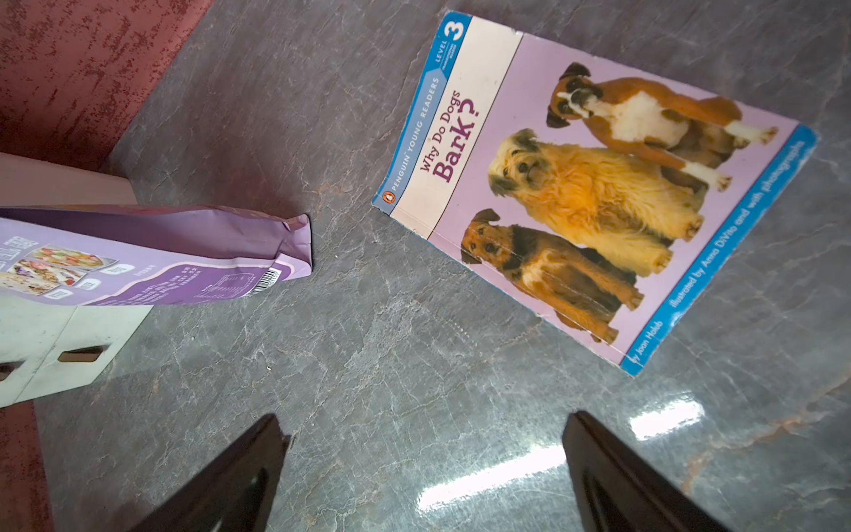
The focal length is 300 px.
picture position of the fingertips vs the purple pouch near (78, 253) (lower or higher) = Lower.
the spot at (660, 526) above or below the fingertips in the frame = Below.
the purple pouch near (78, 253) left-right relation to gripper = Left.
